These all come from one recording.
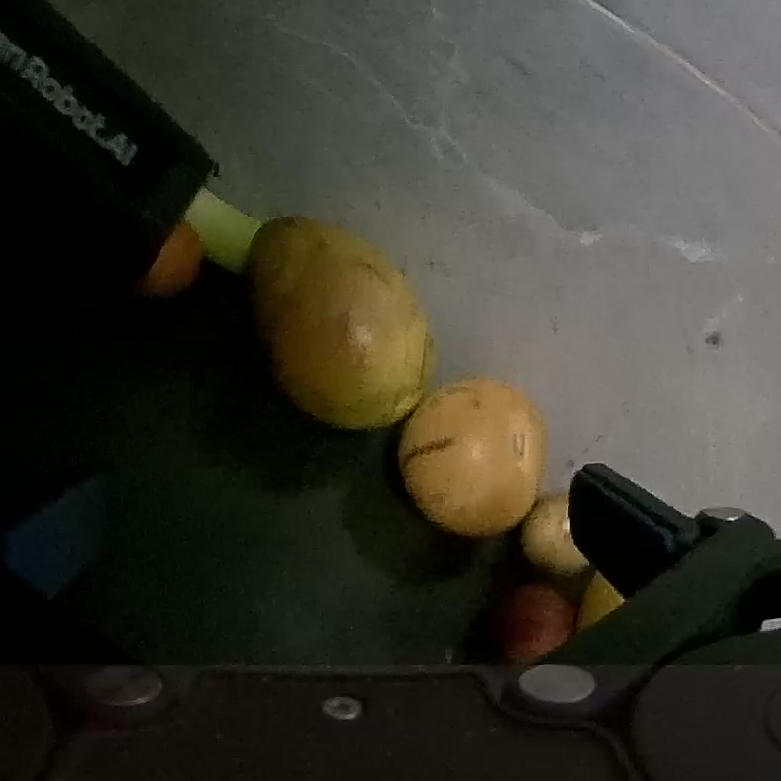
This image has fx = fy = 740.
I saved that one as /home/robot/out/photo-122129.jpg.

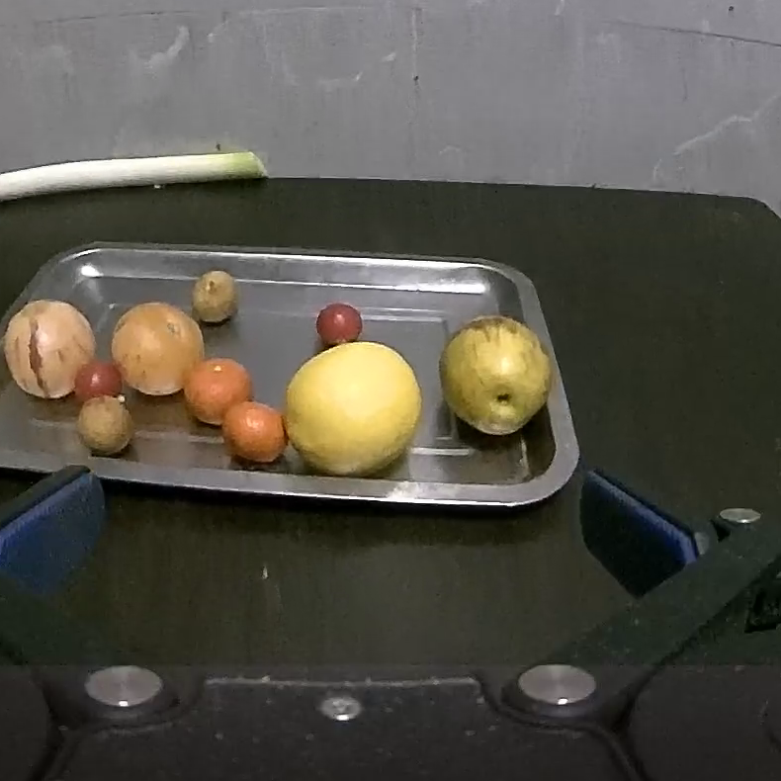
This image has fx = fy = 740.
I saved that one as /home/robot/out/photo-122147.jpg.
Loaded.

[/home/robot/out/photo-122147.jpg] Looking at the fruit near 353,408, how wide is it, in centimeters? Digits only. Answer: 5.6
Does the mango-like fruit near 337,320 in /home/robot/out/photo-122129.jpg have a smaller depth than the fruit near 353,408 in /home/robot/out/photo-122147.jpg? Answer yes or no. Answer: yes
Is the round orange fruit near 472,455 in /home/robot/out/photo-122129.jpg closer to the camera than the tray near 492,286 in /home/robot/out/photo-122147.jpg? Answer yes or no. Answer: yes
